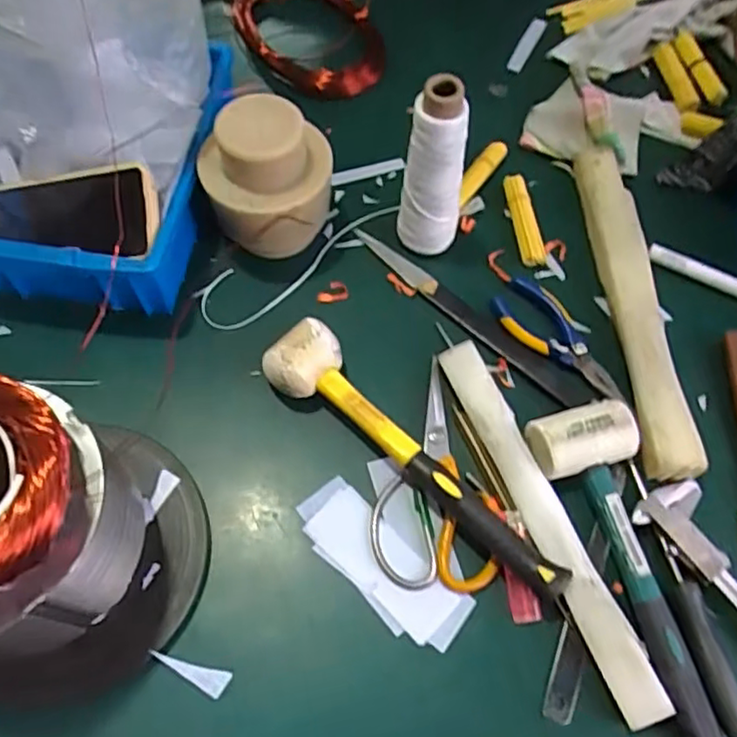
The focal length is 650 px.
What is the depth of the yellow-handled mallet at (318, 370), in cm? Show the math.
Opposite edges: (282, 335), (545, 597)
True size across the line of sight ≈ 28.7 cm
Size in the image = sqrt((545 - 282)^2 + (597 - 335)^2) = 371 px
Depth = focal length * true size / size in the image = 650 * 28.7 / 371 = 50.3 cm
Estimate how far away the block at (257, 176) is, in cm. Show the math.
Opposite edges: (264, 92), (264, 258)
True size across the line of sight ≈ 14.6 cm
Size in the image = 258 - 92 = 166 px
Depth = focal length * true size / size in the image = 650 * 14.6 / 166 = 57.2 cm
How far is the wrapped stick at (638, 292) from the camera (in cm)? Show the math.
Opposite edges: (586, 147), (680, 479)
True size across the line of sight ≈ 30.6 cm
Size in the image = sqrt((680 - 586)^2 + (479 - 147)^2) = 345 px
Depth = focal length * true size / size in the image = 650 * 30.6 / 345 = 57.7 cm
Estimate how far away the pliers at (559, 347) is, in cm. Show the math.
Opposite edges: (498, 298), (623, 402)
True size across the line of sight ≈ 14.1 cm
Size in the image = sqrt((623 - 498)^2 + (402 - 298)^2) = 163 px
Depth = focal length * true size / size in the image = 650 * 14.1 / 163 = 56.2 cm
